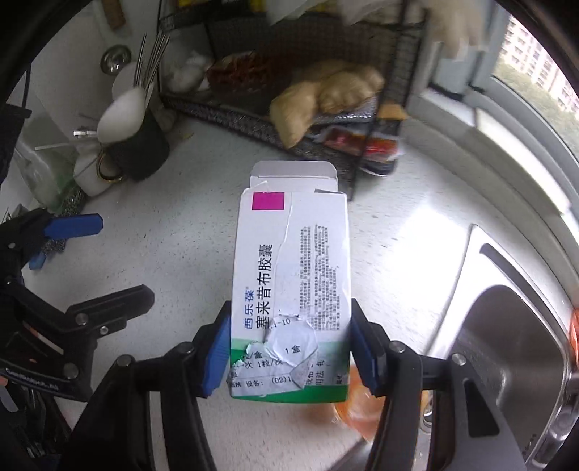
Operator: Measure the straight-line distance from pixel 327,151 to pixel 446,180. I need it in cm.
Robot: 17.6 centimetres
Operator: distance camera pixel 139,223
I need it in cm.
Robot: 23.1 centimetres
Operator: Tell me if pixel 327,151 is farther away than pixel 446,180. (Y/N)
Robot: N
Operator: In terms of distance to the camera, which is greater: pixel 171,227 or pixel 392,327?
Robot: Pixel 171,227
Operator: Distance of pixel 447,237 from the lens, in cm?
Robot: 20.5 centimetres
